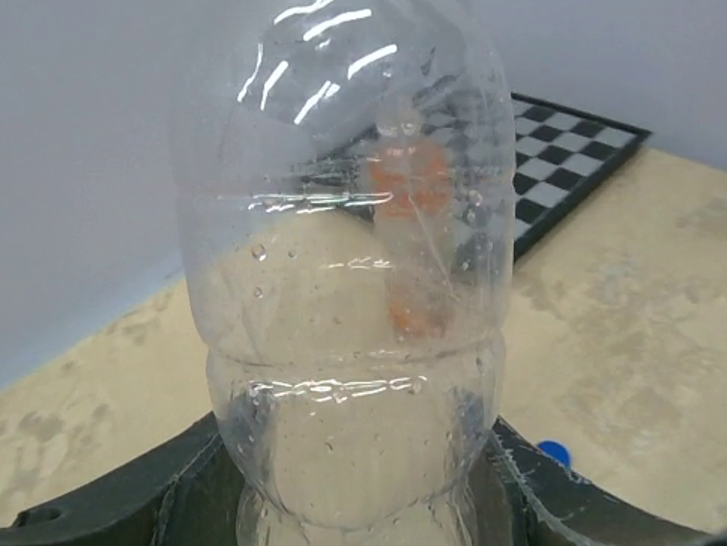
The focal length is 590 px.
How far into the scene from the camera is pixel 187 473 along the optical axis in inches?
3.60

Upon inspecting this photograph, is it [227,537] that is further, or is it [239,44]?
[227,537]

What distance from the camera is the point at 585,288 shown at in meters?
0.553

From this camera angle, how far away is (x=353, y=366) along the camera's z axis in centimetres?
8.3

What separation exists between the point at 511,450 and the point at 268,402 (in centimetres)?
4.5

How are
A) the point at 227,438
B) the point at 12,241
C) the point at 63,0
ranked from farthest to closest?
1. the point at 12,241
2. the point at 63,0
3. the point at 227,438

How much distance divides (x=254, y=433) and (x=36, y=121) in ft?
1.831

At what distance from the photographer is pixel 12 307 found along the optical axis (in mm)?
593

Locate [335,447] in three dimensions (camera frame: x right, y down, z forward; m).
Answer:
(-0.004, 0.025, 0.084)

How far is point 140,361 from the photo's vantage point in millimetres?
579

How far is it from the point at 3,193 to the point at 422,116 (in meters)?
0.573

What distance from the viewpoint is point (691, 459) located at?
16.13 inches

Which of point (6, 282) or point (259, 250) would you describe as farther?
point (6, 282)

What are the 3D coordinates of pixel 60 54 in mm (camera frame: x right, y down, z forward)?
(-266, -191, 537)

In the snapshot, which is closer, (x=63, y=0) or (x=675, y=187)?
(x=63, y=0)

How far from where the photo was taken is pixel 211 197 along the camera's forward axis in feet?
0.280

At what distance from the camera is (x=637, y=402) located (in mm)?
452

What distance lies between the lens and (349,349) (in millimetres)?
83

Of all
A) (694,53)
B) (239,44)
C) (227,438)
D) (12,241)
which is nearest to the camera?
(239,44)

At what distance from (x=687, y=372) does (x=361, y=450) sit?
46.9 cm

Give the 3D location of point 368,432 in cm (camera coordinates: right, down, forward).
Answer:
(0.1, 2.3, 8.4)

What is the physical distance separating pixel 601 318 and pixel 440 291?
48.3 cm
